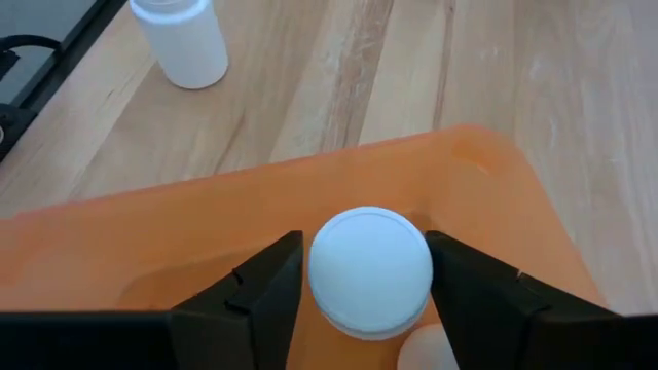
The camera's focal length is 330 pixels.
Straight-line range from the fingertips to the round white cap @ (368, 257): 1.6 centimetres.
